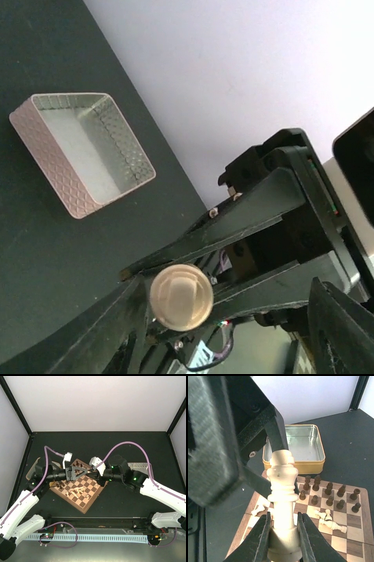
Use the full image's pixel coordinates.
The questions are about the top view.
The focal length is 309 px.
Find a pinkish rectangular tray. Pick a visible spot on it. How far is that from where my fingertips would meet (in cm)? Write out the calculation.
Where the fingertips would meet: pixel (228, 296), depth ≈ 9.6 cm
Pinkish rectangular tray: pixel (80, 153), depth ≈ 50.1 cm
Forward = object depth − fingertip depth = 50.1 − 9.6 = 40.5 cm
Right of the fingertips ≈ -23.9 cm
Down from the fingertips ≈ -9.4 cm
Total distance = √(forward² + right² + down²) = √(40.5² + (-23.9)² + (-9.4)²) = 48.0 cm
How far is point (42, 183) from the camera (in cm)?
41.3
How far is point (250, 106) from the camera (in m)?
0.733
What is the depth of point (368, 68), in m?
0.651
